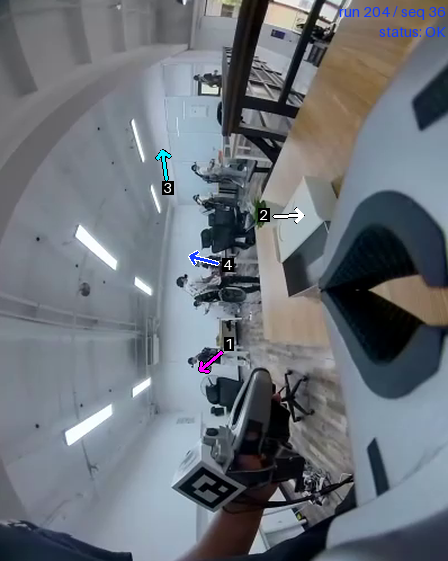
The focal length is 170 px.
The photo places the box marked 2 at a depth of 0.4 m.
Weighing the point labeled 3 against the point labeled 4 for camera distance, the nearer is the point labeled 3.
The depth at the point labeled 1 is 5.3 m.
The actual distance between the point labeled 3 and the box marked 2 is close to 5.9 m.
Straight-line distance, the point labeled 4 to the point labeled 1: 4.0 m.
